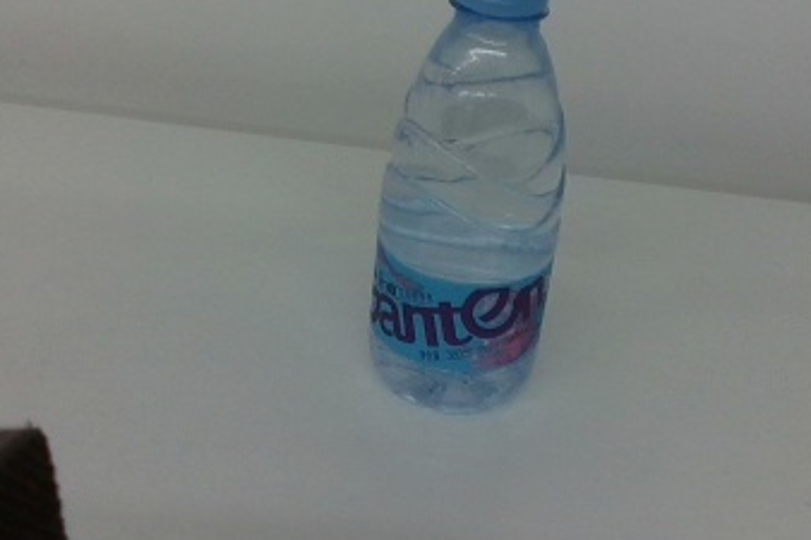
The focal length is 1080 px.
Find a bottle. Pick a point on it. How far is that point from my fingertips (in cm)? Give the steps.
Where the fingertips would meet: pixel (492, 523), depth ≈ 11.9 cm
Bottle: pixel (473, 186), depth ≈ 34.6 cm
Forward = object depth - fingertip depth = 34.6 - 11.9 = 22.7 cm
Right of the fingertips ≈ 0.8 cm
Down from the fingertips ≈ -4.6 cm
Total distance = √(forward² + right² + down²) = √(22.7² + 0.8² + (-4.6)²) = 23.2 cm
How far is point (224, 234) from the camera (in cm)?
50.2
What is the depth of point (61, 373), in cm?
40.1
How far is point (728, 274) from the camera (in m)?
0.54
